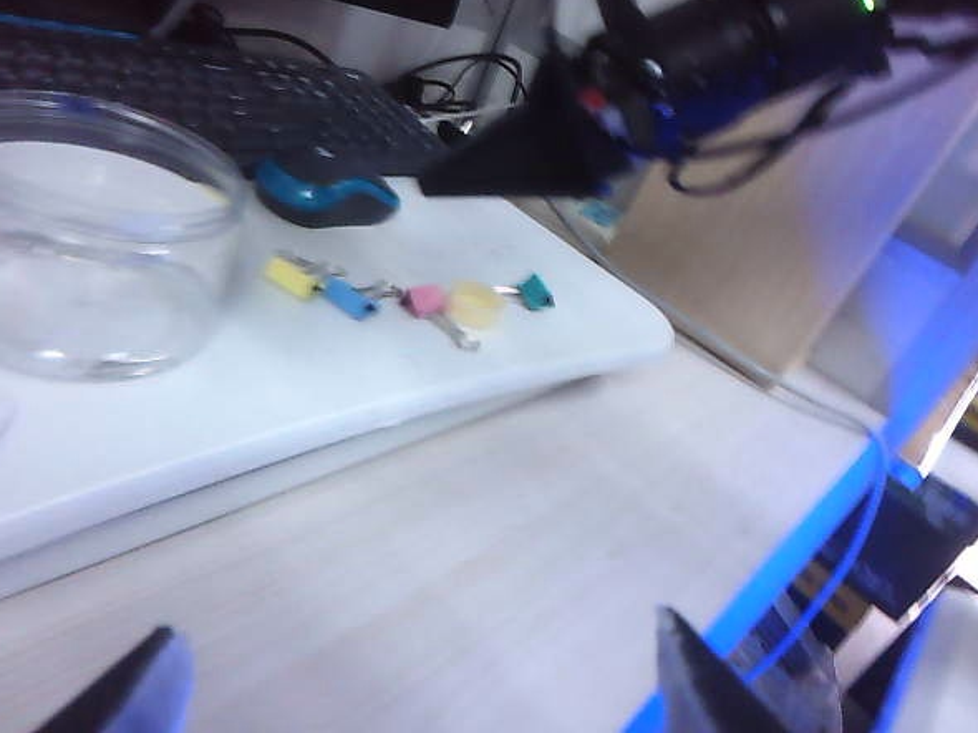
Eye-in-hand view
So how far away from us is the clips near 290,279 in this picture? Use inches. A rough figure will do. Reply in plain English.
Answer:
15 in.
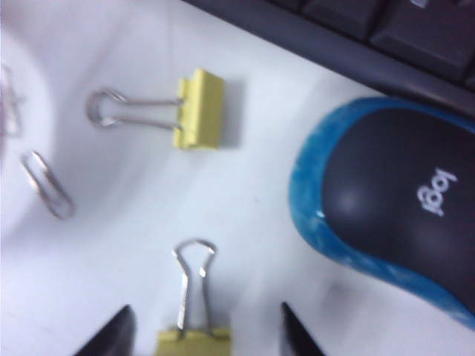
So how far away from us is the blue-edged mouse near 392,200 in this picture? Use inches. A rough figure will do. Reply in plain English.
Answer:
4 in.
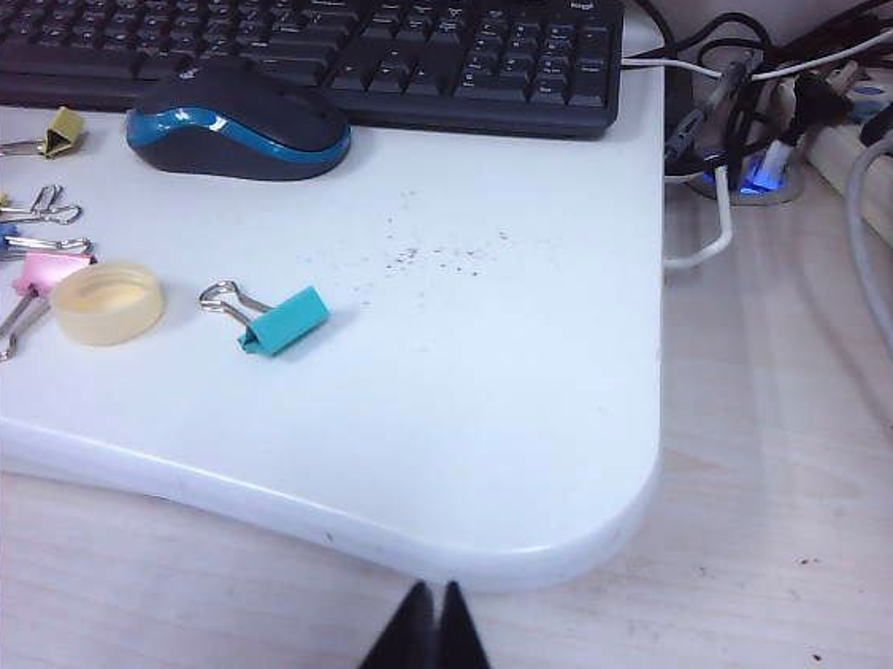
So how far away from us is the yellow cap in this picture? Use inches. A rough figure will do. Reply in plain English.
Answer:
10 in.
